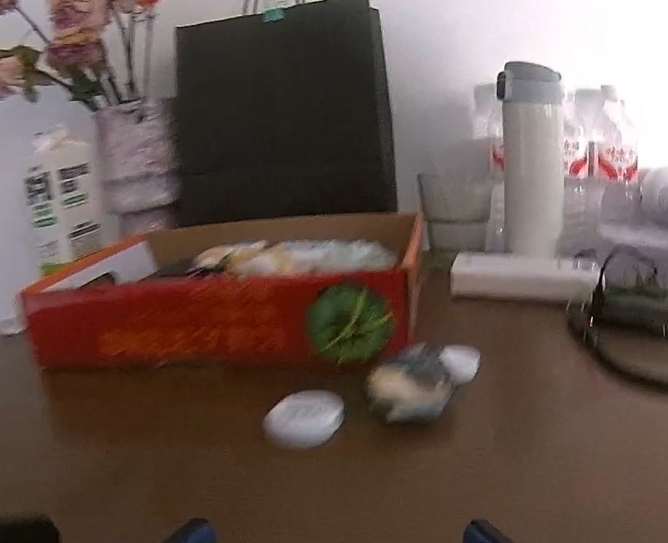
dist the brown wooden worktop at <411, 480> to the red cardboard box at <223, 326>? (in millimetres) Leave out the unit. 182
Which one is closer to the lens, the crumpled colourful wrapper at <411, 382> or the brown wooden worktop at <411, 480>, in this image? brown wooden worktop
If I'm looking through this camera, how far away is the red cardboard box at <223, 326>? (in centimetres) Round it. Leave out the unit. 37
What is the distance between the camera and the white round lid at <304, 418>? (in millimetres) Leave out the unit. 287
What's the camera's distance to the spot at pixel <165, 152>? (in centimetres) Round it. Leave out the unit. 66
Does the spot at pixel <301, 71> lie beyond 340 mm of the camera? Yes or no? Yes
